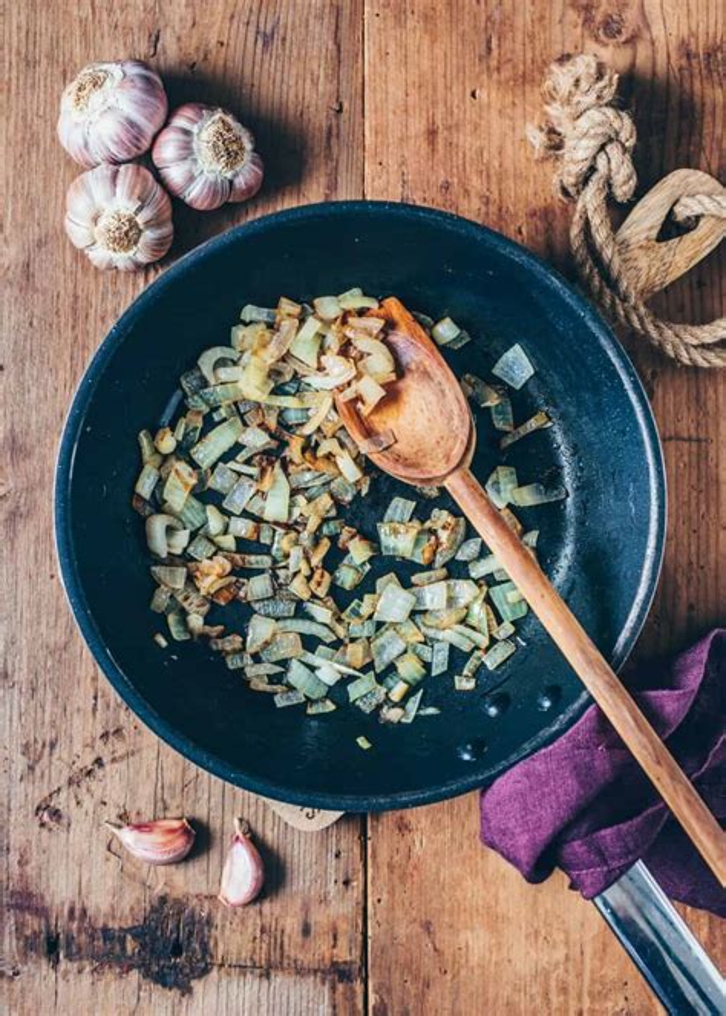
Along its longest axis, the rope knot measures 68 mm.
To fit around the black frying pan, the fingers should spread 275 mm.
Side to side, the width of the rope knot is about 45 mm.
